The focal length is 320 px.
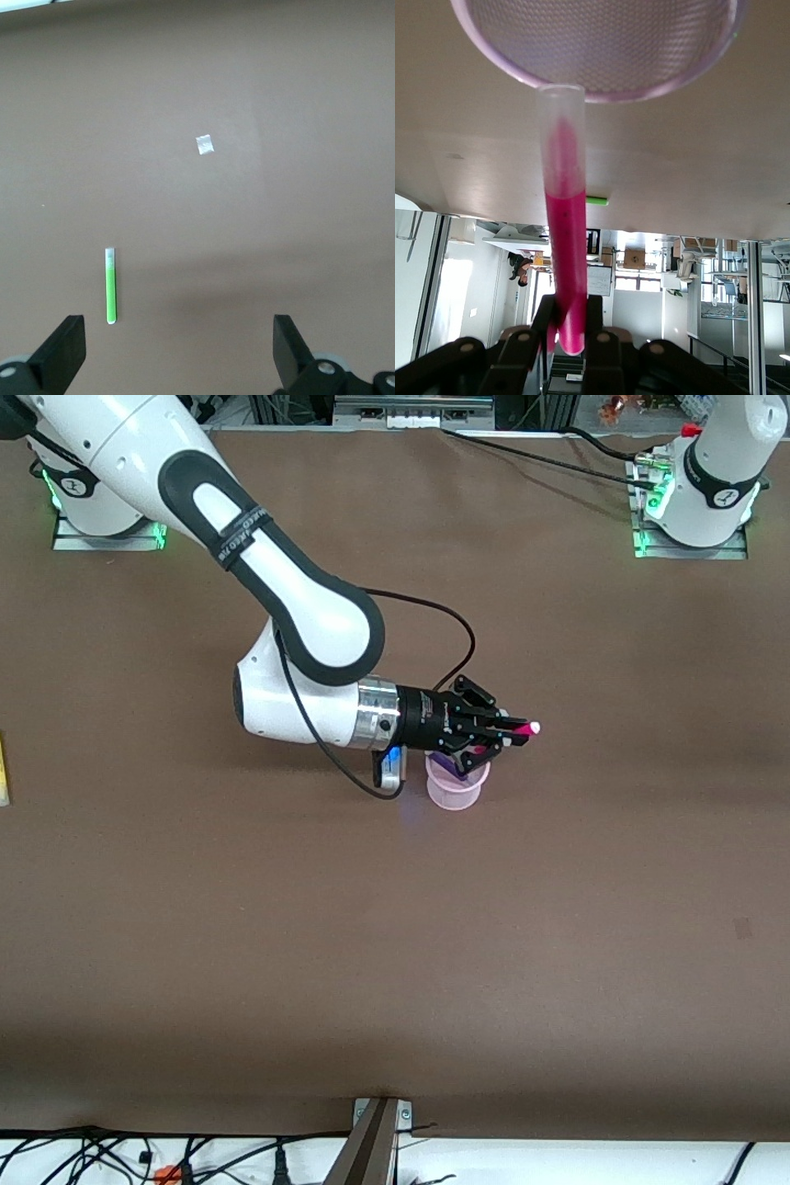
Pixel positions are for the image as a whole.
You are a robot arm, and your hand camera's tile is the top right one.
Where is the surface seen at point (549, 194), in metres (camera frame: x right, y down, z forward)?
(-0.016, -0.001, 0.117)

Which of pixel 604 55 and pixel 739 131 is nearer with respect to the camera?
pixel 604 55

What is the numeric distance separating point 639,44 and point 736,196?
21.16 inches

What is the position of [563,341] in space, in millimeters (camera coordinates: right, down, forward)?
(-14, 68, 151)

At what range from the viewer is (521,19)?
14.7cm

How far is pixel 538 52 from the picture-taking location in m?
0.155

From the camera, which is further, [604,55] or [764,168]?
[764,168]

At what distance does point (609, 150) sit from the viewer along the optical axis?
451mm

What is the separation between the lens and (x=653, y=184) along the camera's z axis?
0.595m

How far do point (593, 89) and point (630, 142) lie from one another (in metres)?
0.258

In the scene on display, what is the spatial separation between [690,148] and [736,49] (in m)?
0.192

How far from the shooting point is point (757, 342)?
1.176m

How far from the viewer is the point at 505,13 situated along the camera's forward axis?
138 mm

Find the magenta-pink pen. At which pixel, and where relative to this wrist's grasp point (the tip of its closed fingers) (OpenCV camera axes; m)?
(564, 247), offset (-0.001, -0.041, -0.039)

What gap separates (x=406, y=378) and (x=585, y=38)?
16.2 centimetres

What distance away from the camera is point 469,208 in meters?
0.985

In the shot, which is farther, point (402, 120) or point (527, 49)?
point (402, 120)

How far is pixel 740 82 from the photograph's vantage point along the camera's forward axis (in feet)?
0.906
